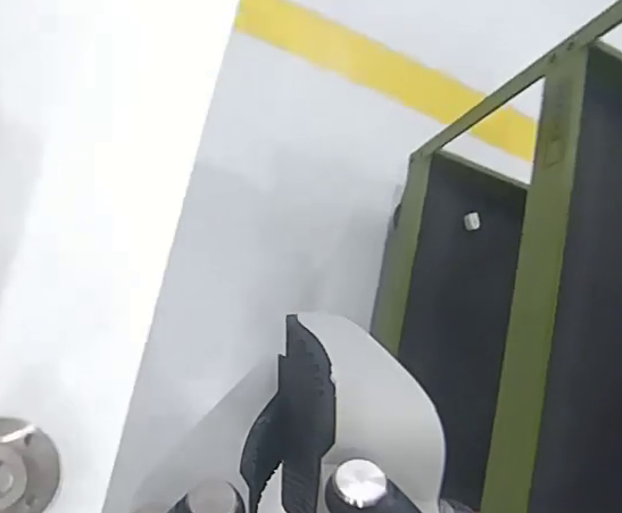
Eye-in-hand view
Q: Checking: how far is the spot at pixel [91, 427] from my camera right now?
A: 0.272 m
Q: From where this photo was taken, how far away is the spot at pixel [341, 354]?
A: 0.104 m
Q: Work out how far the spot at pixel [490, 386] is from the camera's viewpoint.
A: 0.929 m
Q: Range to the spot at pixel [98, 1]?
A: 0.326 m
